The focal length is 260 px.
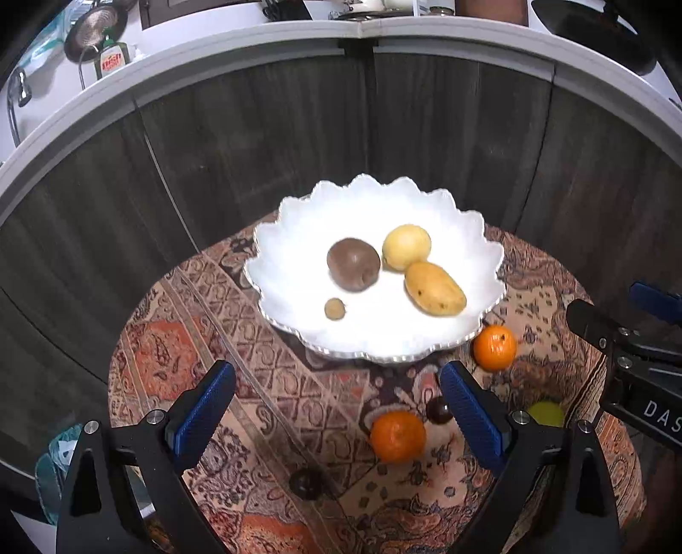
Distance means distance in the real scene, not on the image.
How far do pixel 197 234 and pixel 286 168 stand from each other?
215 millimetres

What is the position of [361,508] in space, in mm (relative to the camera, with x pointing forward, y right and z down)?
(162, 20, 184)

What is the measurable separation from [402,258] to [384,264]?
39 mm

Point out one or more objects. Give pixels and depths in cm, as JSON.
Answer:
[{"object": "small brown fruit", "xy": [335, 309], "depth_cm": 27.6}, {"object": "kiwi", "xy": [353, 264], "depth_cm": 27.9}, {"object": "white bowl", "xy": [490, 247], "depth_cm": 26.5}, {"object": "patterned cloth", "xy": [179, 341], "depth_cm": 28.4}]

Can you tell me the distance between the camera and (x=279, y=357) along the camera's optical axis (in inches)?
10.53

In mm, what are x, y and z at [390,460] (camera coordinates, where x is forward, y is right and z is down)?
(174, 42, 136)

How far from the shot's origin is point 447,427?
203mm

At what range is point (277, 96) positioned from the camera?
36.5 centimetres

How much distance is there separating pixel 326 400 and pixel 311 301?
0.376 feet

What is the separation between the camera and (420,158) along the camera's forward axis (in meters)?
0.466

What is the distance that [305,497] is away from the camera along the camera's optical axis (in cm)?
16.3

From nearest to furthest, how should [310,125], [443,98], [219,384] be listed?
1. [219,384]
2. [443,98]
3. [310,125]

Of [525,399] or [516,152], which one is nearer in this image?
[525,399]

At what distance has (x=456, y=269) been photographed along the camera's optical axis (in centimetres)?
30.3

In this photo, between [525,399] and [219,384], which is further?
[525,399]

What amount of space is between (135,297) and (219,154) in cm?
31.4

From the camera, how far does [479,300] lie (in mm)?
245

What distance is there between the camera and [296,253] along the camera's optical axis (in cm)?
33.1
